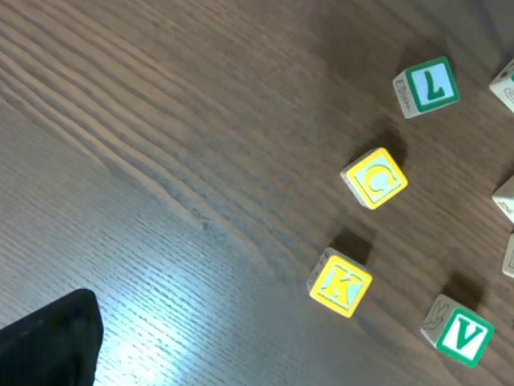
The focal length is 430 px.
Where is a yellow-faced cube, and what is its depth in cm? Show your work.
Location: (374, 177)
Edge pixels: (353, 193), (395, 163)
Size in pixels = √((395 − 353)² + (193 − 163)²) = 52 px
Real size ≈ 3.3 cm
Depth = focal length × real size ÷ size in pixels = 430 × 3.3 ÷ 52 = 27.3 cm
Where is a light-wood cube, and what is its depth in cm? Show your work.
Location: (425, 83)
Edge pixels: (397, 97), (452, 78)
Size in pixels = √((452 − 397)² + (97 − 78)²) = 58 px
Real size ≈ 3.8 cm
Depth = focal length × real size ÷ size in pixels = 430 × 3.8 ÷ 58 = 28.2 cm
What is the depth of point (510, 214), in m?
0.303
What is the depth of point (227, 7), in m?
0.303
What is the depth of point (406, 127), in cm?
30.8
